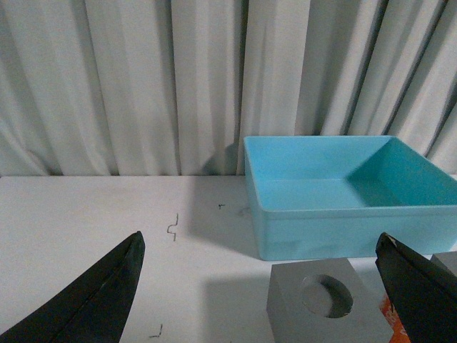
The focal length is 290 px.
Along where the gripper points, the separation between its tips and the round-recess cube seen at (325, 311) is 9.9 cm.
The end effector points straight at the round-recess cube seen at (325, 311) after shifting 8.8 cm to the right and 18.9 cm down.
